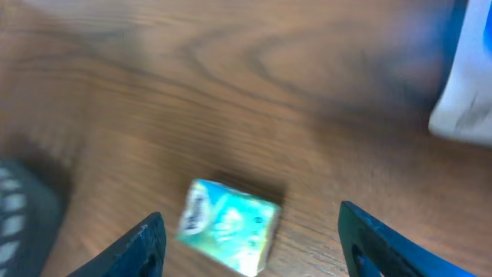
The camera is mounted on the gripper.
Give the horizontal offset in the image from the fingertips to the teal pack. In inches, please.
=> Left: 0.5 inches.
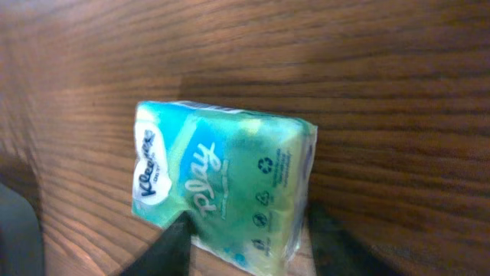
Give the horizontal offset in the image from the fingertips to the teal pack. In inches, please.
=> Left: 0.2 inches.
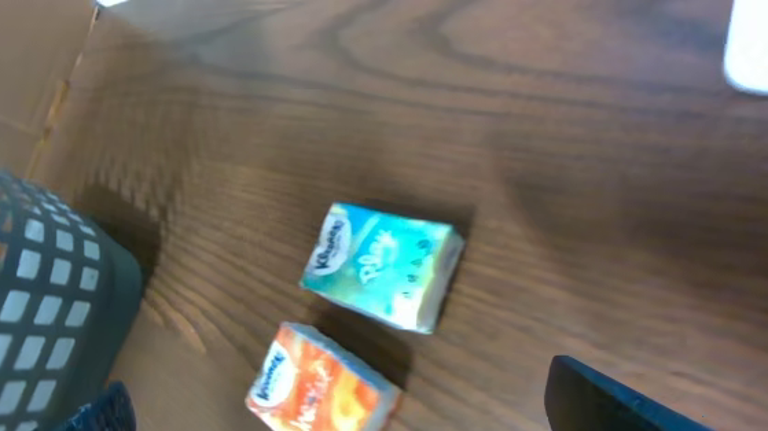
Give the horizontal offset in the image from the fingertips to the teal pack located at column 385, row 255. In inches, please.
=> Right: 1.1 inches.
